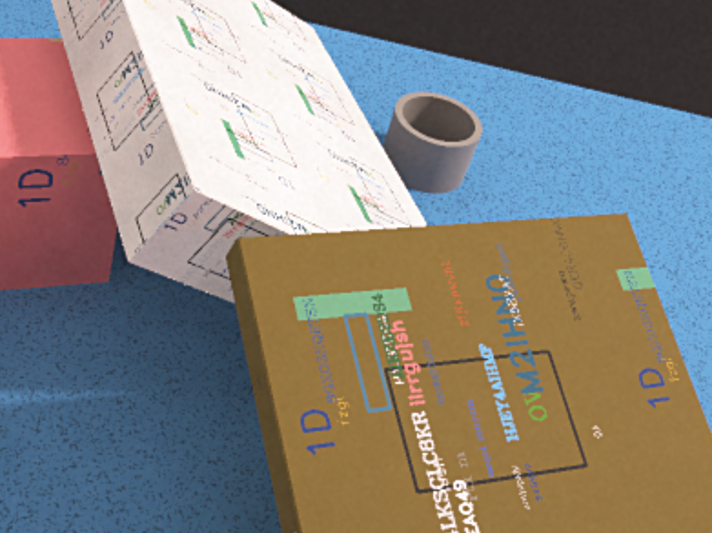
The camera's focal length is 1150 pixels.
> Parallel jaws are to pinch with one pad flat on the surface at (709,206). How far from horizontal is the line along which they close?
90°
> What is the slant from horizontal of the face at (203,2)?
31°
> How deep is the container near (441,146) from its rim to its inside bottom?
2 centimetres
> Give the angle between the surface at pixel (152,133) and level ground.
59°
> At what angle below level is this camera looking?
41°
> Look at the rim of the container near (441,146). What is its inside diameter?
3 centimetres
